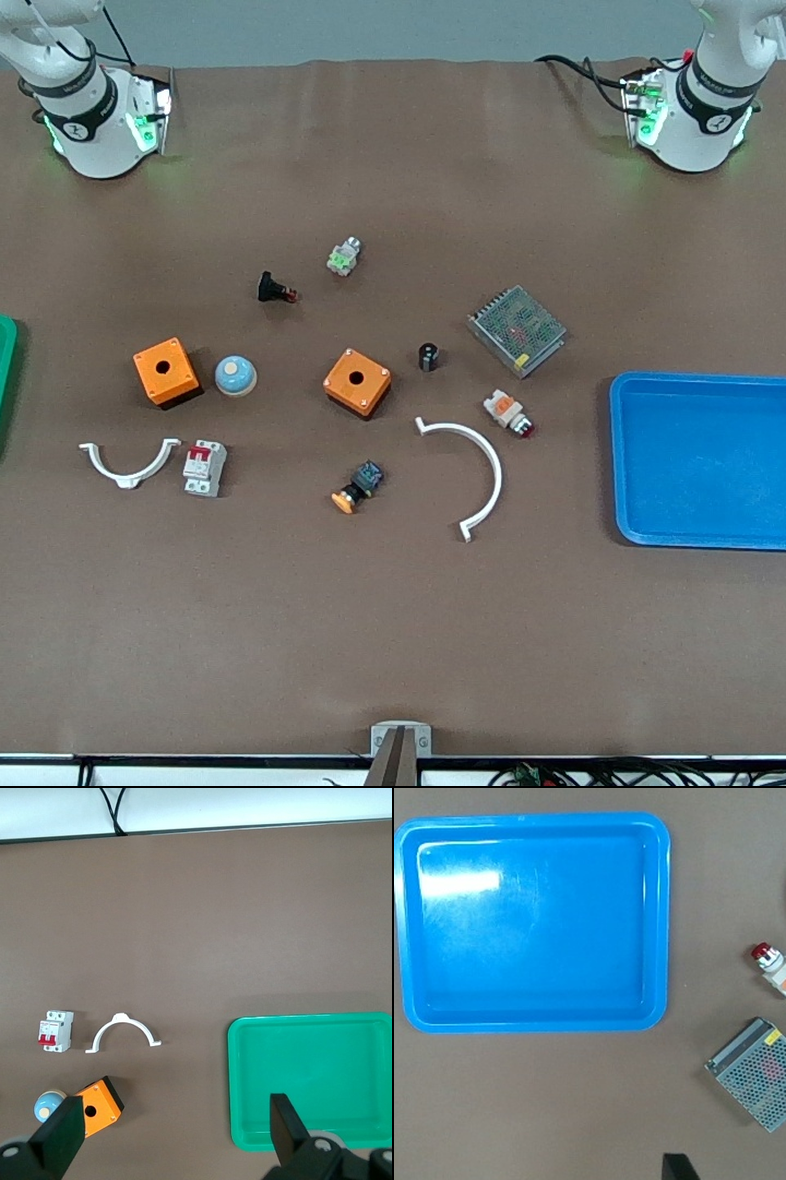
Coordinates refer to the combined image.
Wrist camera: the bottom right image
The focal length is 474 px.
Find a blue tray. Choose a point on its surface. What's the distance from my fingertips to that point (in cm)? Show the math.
Where the fingertips would meet: at (522, 1179), depth ≈ 16.4 cm
Blue tray: at (530, 1026), depth ≈ 60.6 cm
Ahead = object depth - fingertip depth = 60.6 - 16.4 = 44.2 cm
Right of the fingertips ≈ -1.7 cm
Down from the fingertips ≈ -3.1 cm
Distance = √(ahead² + right² + down²) = √(44.2² + (-1.7)² + (-3.1)²) = 44.3 cm
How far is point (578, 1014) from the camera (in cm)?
61.7
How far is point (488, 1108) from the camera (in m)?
0.65
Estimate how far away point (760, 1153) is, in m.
0.66
